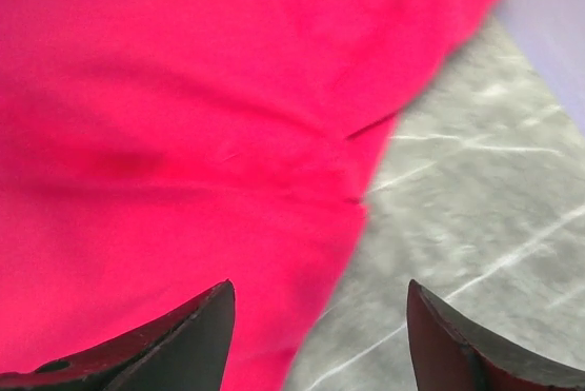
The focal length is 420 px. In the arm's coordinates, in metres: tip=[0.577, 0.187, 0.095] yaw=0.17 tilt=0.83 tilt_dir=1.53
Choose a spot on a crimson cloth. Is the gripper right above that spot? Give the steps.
Crimson cloth: pixel (185, 138)
Going straight down, the gripper lands at: (296, 268)
Gap right in the image ≈ -0.052 m
Gap up in the image ≈ 0.064 m
Image right, in the arm's axes = (cos(yaw), sin(yaw)) = (cos(0.17), sin(0.17)) = (0.986, 0.169)
Image up, in the arm's axes = (-sin(yaw), cos(yaw)) = (-0.169, 0.986)
Move = gap right × image right + gap up × image up = -0.052 × (0.986, 0.169) + 0.064 × (-0.169, 0.986) = (-0.062, 0.054) m
Target = tip + move = (0.577, 0.187) + (-0.062, 0.054) = (0.515, 0.241) m
Length of the move = √((-0.062)² + 0.054²) = 0.082 m
Lined up (within 0.02 m)? 0.082 ≥ 0.02, so no
